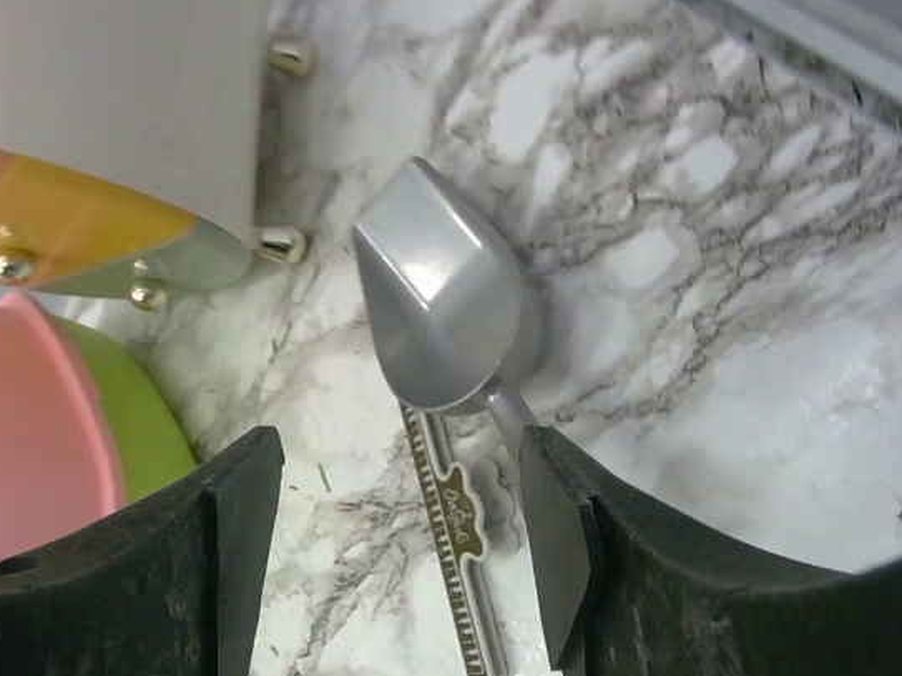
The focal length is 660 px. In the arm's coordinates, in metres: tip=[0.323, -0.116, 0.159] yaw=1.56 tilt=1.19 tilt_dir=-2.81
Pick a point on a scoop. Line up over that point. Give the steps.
Scoop: at (444, 306)
Going straight down, the gripper lands at: (646, 455)
Gap right in the picture ≈ -0.075 m
Gap up in the picture ≈ 0.068 m
Picture right, in the arm's axes = (cos(yaw), sin(yaw)) = (cos(1.56), sin(1.56)) = (0.011, 1.000)
Picture up, in the arm's axes = (-sin(yaw), cos(yaw)) = (-1.000, 0.011)
Move = gap right * picture right + gap up * picture up = -0.075 * (0.011, 1.000) + 0.068 * (-1.000, 0.011) = (-0.069, -0.074) m
Goal = tip + move = (0.323, -0.116) + (-0.069, -0.074) = (0.254, -0.190) m
Length of the move = sqrt((-0.069)^2 + (-0.074)^2) = 0.101 m
Already lined up (within 0.02 m)? 0.101 >= 0.02, so no
